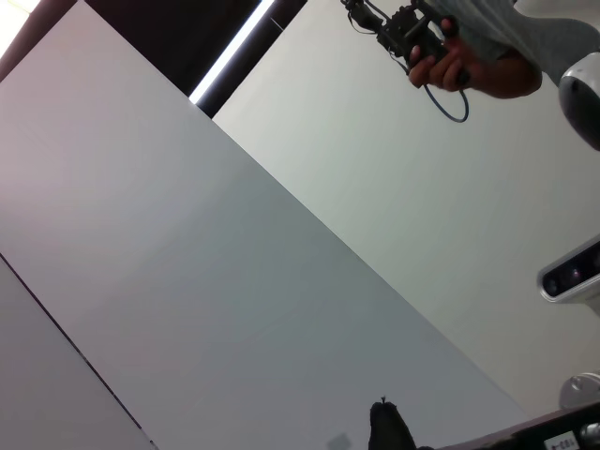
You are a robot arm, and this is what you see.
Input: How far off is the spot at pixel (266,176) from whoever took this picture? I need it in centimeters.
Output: 87.9 centimeters
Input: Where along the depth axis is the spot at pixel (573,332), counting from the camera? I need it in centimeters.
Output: 152.5 centimeters
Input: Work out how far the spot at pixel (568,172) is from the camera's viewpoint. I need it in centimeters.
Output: 164.3 centimeters
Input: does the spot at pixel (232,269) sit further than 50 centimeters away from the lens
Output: yep
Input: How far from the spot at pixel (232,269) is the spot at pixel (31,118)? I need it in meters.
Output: 0.485 meters
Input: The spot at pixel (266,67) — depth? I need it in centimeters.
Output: 204.8 centimeters
